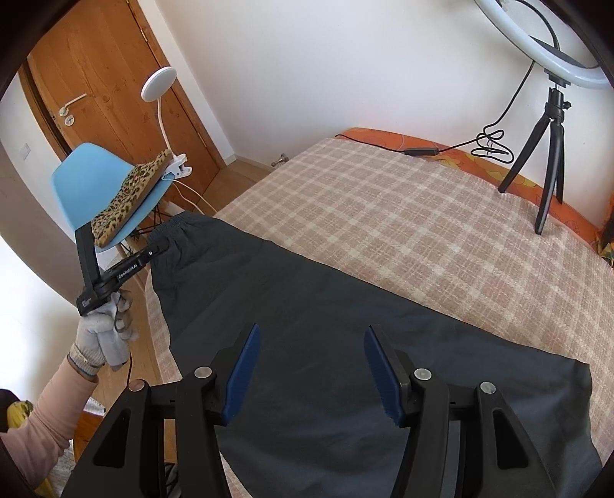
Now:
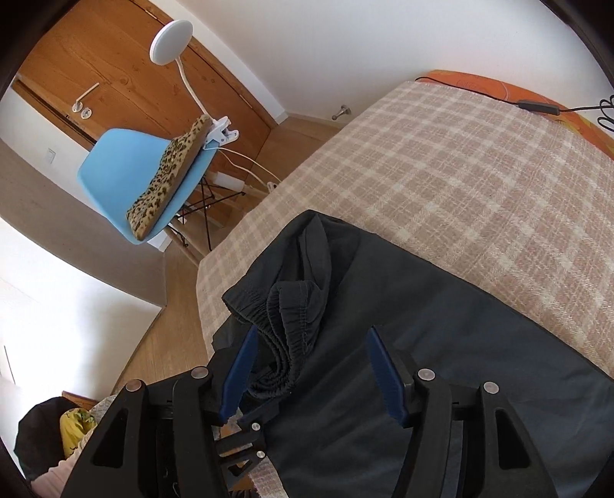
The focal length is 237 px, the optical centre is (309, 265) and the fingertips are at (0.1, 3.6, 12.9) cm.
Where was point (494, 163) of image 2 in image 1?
[363, 195]
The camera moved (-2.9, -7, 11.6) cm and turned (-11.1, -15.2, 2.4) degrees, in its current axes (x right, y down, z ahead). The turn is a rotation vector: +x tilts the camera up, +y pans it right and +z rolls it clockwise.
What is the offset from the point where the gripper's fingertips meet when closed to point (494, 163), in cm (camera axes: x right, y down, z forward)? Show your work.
Match in image 1: (363, 195)
Lens distortion: too large to triangulate
Depth by eye ≈ 17.1 cm
Right of the camera ≈ 19.2 cm
Down from the camera ≈ -10.6 cm
From the fingertips = (right, down, depth) − fingertips = (19.2, -10.6, 17.1) − (0.1, 3.6, 12.9) = (19.1, -14.2, 4.2) cm
If I closed now, would that point be between the fingertips? no
